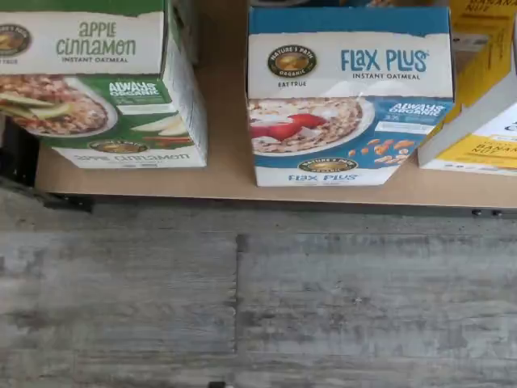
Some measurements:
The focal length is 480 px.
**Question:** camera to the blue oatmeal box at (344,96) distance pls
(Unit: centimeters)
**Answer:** It's roughly 28.8 cm from the lens.

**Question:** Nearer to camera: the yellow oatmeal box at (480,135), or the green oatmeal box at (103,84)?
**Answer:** The nearer one is the green oatmeal box.

